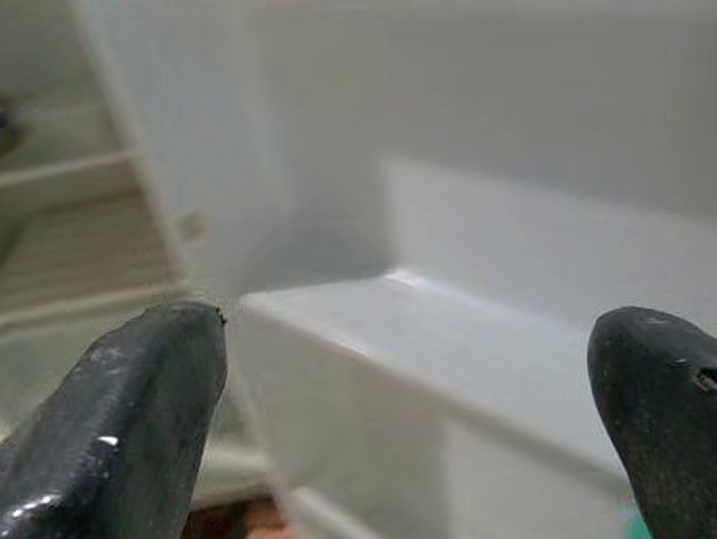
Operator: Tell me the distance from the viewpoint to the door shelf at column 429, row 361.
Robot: 35.0 cm
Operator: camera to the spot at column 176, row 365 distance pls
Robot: 7.7 cm
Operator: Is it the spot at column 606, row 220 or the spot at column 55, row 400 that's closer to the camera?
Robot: the spot at column 55, row 400
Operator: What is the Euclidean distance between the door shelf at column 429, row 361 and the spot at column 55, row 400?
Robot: 29.5 cm
